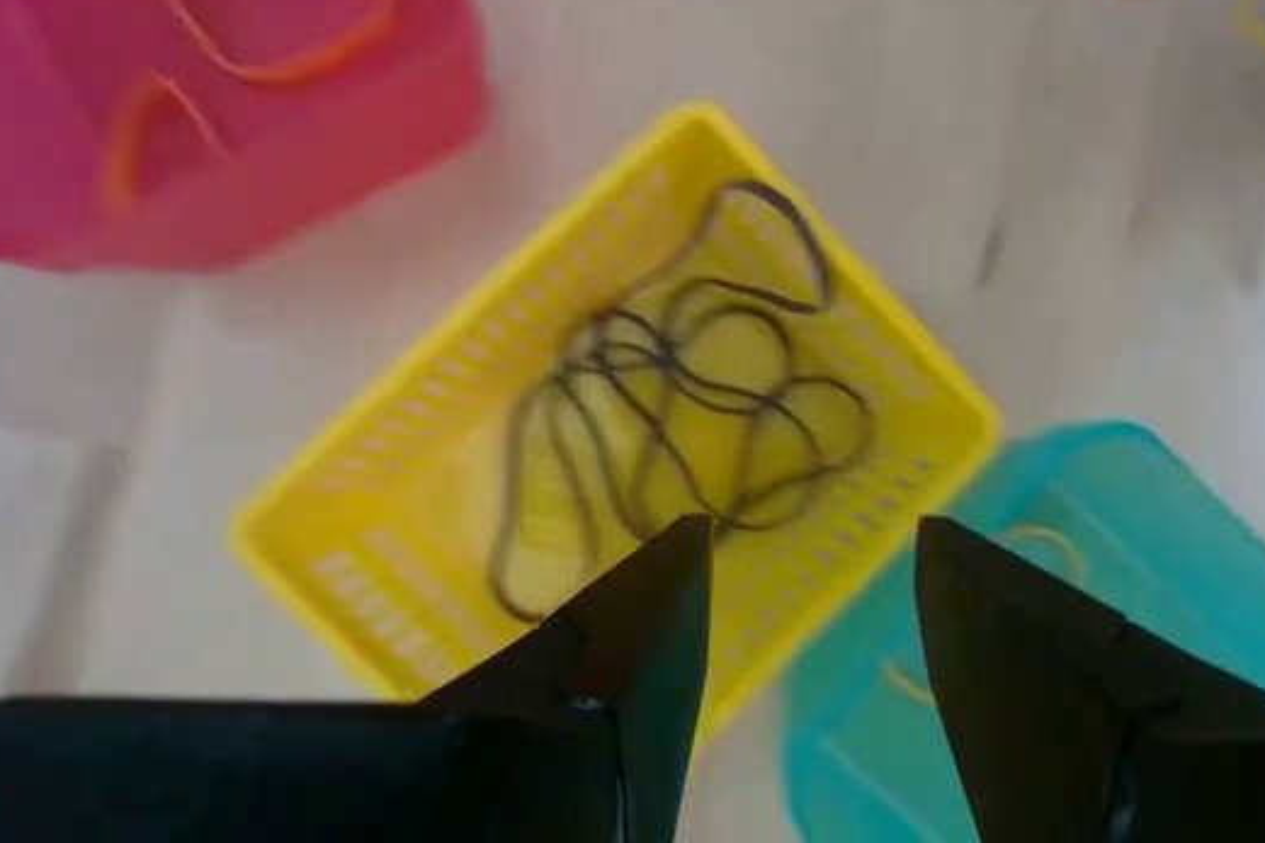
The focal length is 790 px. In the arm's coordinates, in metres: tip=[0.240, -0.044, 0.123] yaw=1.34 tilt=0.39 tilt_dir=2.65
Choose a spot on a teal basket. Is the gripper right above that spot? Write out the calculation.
Teal basket: at (1093, 501)
Where the gripper would land: (711, 488)
Error right in the image ≈ 0.124 m
Error up in the image ≈ -0.006 m
Image right, in the arm's axes = (cos(yaw), sin(yaw)) = (cos(1.34), sin(1.34)) = (0.229, 0.973)
Image up, in the arm's axes = (-sin(yaw), cos(yaw)) = (-0.973, 0.229)
Move = error right * image right + error up * image up = 0.124 * (0.229, 0.973) + (-0.006) * (-0.973, 0.229) = (0.034, 0.119) m
Target = tip + move = (0.240, -0.044) + (0.034, 0.119) = (0.274, 0.075) m
Distance to move = sqrt(0.034^2 + 0.119^2) = 0.124 m
Lined up (within 0.02 m)? 0.124 >= 0.02, so no
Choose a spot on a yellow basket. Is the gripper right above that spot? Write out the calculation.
Yellow basket: at (365, 528)
Where the gripper would land: (711, 488)
Error right in the image ≈ -0.096 m
Error up in the image ≈ -0.009 m
Image right, in the arm's axes = (cos(yaw), sin(yaw)) = (cos(1.34), sin(1.34)) = (0.229, 0.973)
Image up, in the arm's axes = (-sin(yaw), cos(yaw)) = (-0.973, 0.229)
Move = error right * image right + error up * image up = -0.096 * (0.229, 0.973) + (-0.009) * (-0.973, 0.229) = (-0.013, -0.095) m
Target = tip + move = (0.240, -0.044) + (-0.013, -0.095) = (0.227, -0.139) m
Distance to move = sqrt((-0.013)^2 + (-0.095)^2) = 0.096 m
Lined up (within 0.02 m)? 0.096 >= 0.02, so no
